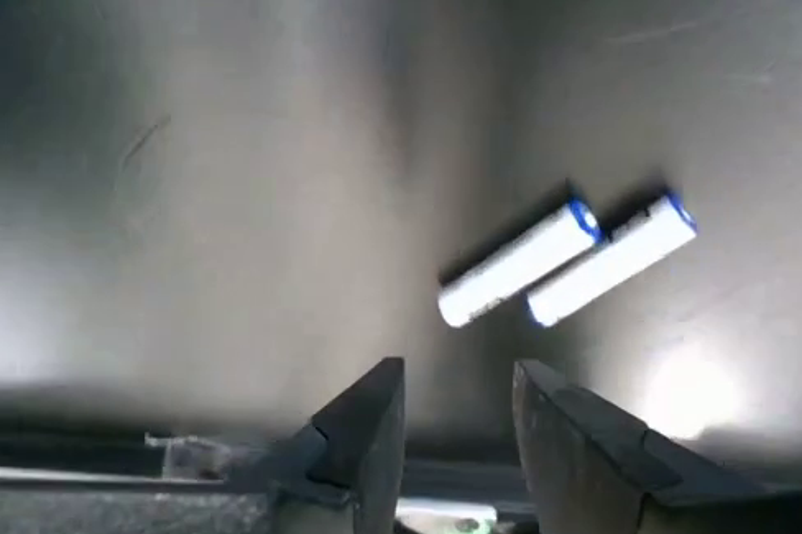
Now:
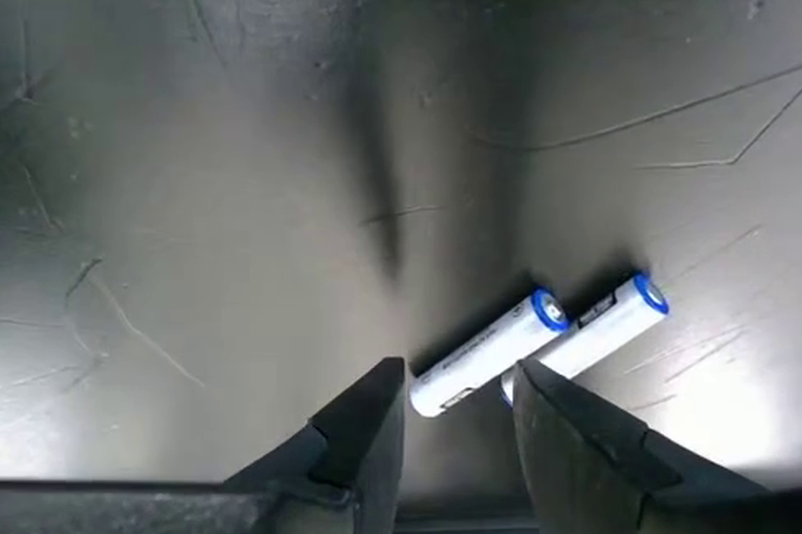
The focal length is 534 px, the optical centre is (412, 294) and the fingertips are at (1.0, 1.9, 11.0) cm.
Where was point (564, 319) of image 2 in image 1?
[598, 229]
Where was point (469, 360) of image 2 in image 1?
[500, 268]
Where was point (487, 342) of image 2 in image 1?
[519, 250]
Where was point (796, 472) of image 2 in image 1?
[775, 446]
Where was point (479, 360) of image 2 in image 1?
[510, 268]
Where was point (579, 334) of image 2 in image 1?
[608, 249]
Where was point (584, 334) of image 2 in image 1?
[613, 249]
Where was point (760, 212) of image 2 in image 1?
[793, 139]
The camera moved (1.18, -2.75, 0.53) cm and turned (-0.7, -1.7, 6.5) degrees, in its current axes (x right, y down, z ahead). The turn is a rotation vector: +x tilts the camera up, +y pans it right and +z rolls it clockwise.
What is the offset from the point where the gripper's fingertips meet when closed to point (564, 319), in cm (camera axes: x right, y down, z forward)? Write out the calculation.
Same point in image 1: (598, 229)
Lens distortion: small
Corrected for the turn = (598, 229) rotated by (0.7, 1.7, -6.5) degrees = (607, 200)
Parallax in y = 200 − 319 = -119 px
Pixels from centre = 200 − 294 = -94 px
Depth = (focal length × move down − pixels from centre × move ahead) / parallax = (534 × (-2.75) − (-94) × 0.53) / (-119) = (-1468.5 − (-49.82)) / (-119) = -1418.68 / (-119) = 11.9 cm
Right of the camera = (x − centre x) × depth / focal length = (564 − 412) × 11.9 / 534 = 3.4 cm
Down from the camera = (y − centre y) × depth / focal length = (319 − 294) × 11.9 / 534 = 0.6 cm
From the fingertips = (right, down, depth) − fingertips = (3.4, 0.6, 11.9) − (1.0, 1.9, 11.0) = (2.4, -1.3, 0.9) cm
Would the fingertips close on that exact spot? maybe
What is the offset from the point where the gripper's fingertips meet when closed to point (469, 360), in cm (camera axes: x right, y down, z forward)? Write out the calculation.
Same point in image 1: (500, 268)
Lens distortion: small
Corrected for the turn = (500, 268) rotated by (0.7, 1.7, -6.5) degrees = (512, 251)
Parallax in y = 251 − 360 = -109 px
Pixels from centre = 251 − 294 = -43 px
Depth = (focal length × move down − pixels from centre × move ahead) / parallax = (534 × (-2.75) − (-43) × 0.53) / (-109) = (-1468.5 − (-22.79)) / (-109) = -1445.71 / (-109) = 13.3 cm
Right of the camera = (x − centre x) × depth / focal length = (469 − 412) × 13.3 / 534 = 1.4 cm
Down from the camera = (y − centre y) × depth / focal length = (360 − 294) × 13.3 / 534 = 1.6 cm
From the fingertips = (right, down, depth) − fingertips = (1.4, 1.6, 13.3) − (1.0, 1.9, 11.0) = (0.4, -0.3, 2.3) cm
Would the fingertips close on that exact spot? no
